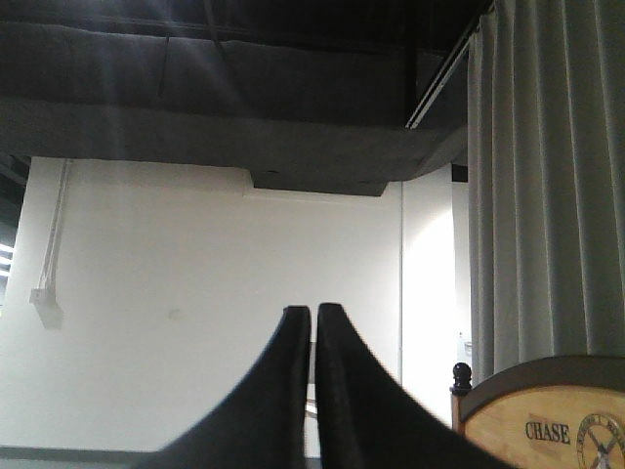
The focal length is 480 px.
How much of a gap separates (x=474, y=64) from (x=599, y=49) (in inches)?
25.22

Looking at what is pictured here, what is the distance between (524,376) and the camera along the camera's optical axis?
3.478 feet

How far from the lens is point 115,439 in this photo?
8.516ft

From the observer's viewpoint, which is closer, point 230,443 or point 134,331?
point 230,443

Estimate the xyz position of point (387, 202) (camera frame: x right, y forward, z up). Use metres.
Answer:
(0.460, 3.027, 0.121)

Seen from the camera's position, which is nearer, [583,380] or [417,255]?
[583,380]

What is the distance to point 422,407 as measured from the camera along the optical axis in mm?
76

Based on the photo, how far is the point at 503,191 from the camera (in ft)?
4.814

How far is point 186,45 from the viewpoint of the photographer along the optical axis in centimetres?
230.4

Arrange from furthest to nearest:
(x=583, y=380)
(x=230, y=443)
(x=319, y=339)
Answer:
(x=583, y=380), (x=319, y=339), (x=230, y=443)

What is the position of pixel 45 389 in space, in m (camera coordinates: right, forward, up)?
(-1.459, 2.647, -0.908)

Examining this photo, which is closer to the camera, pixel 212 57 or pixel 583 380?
pixel 583 380

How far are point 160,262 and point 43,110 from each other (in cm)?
102.7

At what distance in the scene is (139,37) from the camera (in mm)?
2276

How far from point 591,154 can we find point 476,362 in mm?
733

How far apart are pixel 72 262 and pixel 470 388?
2.346 metres

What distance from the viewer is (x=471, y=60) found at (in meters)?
1.717

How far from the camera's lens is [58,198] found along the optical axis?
9.473 feet

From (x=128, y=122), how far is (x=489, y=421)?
198.1 cm

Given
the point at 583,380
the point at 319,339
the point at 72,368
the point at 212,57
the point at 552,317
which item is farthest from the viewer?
the point at 72,368

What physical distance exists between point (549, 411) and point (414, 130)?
160.8 cm

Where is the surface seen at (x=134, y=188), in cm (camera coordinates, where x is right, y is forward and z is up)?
(-107.4, 289.8, 20.4)

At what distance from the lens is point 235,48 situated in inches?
91.31
